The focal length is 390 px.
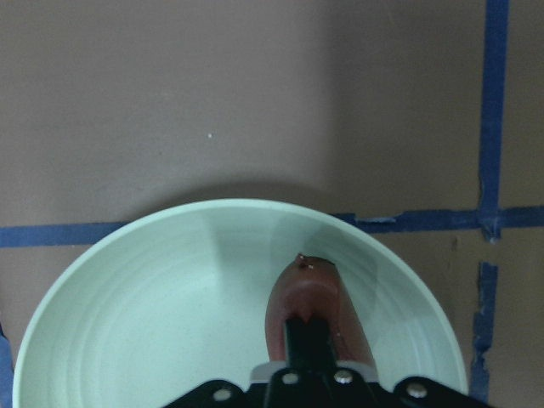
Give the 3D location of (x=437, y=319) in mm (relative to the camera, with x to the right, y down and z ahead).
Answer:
(68, 47, 164)

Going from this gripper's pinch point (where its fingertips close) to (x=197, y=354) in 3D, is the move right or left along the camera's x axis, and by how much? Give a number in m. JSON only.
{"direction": "left", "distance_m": 0.050}

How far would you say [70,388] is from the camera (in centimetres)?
18.7

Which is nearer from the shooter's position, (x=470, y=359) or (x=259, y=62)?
(x=259, y=62)

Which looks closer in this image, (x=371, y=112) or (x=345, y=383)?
(x=345, y=383)

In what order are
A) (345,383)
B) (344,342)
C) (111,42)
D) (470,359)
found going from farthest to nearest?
1. (470,359)
2. (111,42)
3. (344,342)
4. (345,383)

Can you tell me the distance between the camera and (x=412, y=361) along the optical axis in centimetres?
18.1

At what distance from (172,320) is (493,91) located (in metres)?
0.180

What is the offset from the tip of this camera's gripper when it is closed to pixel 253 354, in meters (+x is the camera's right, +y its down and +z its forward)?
(-0.022, 0.016, 0.032)

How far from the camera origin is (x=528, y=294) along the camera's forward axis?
0.191m

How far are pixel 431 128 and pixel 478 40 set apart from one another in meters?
0.042

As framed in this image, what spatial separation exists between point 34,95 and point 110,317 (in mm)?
106

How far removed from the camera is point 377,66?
172 millimetres

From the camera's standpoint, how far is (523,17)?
0.169m

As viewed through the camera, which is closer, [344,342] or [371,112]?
[344,342]

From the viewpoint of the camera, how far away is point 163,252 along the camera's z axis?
176mm

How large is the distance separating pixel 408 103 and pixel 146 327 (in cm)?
16.0

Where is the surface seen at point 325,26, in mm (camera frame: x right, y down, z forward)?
(22, -77, 169)

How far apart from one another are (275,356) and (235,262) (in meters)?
0.046

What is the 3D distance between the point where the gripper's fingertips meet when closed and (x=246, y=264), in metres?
0.045

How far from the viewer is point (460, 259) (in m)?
0.188

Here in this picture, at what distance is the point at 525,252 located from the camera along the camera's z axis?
7.38 inches

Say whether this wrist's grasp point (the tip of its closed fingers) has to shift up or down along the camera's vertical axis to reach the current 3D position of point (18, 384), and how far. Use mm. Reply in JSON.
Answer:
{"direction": "down", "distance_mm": 20}

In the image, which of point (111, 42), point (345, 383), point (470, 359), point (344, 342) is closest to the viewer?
point (345, 383)

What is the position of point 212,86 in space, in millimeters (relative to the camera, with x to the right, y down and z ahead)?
(-27, -53, 174)

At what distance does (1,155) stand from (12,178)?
0.011m

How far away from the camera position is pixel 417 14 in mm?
169
